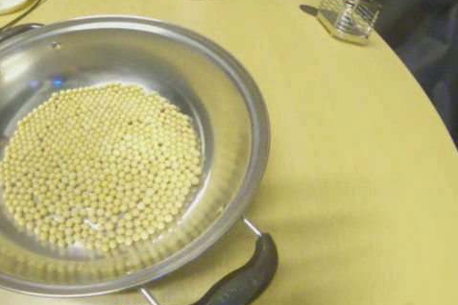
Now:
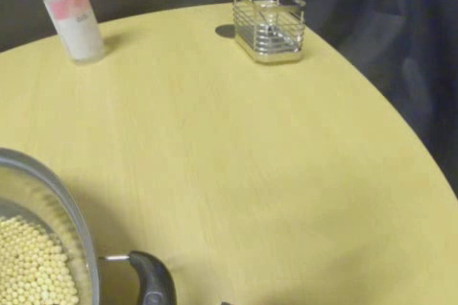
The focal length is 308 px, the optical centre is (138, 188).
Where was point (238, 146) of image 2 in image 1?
[318, 83]
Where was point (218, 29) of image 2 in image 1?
[301, 6]
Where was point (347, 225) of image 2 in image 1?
[389, 155]
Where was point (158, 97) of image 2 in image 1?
[257, 37]
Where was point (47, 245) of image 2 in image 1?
[167, 110]
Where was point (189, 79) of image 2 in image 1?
[280, 32]
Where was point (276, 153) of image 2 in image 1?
[343, 96]
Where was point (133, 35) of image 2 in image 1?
out of view
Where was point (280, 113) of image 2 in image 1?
[347, 74]
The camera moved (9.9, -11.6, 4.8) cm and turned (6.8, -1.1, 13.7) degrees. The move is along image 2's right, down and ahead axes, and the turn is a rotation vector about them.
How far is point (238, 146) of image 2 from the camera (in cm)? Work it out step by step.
Same point in image 1: (318, 83)
Lens distortion: too large to triangulate
Depth by eye: about 29.2 cm
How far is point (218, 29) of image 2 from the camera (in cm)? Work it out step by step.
Same point in image 1: (301, 6)
Lens distortion: too large to triangulate
Depth by eye: about 44.6 cm
